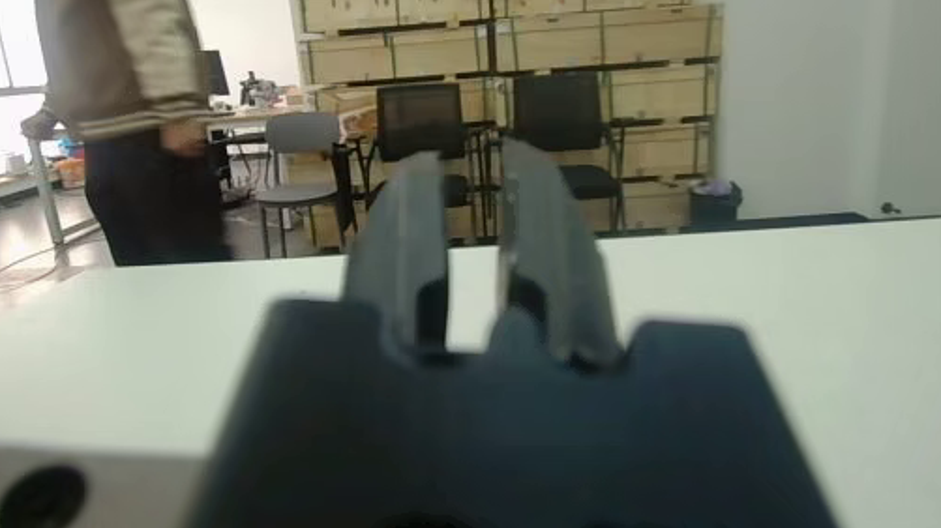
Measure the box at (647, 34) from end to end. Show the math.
Physical size ≈ 47.9 cm
Edge pixels: (603, 37), (706, 32)
Size in the image = sqrt((706 - 603)^2 + (37 - 32)^2) = 103 px
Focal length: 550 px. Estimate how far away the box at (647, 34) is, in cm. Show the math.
Depth = focal length * physical size / size in the image = 550 * 47.9 / 103 = 255.8 cm
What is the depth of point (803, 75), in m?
2.56
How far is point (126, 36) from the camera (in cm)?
110.8
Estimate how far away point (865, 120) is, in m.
2.53
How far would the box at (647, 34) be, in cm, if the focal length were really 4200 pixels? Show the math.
Depth = focal length * physical size / size in the image = 4200 * 47.9 / 103 = 1953.2 cm
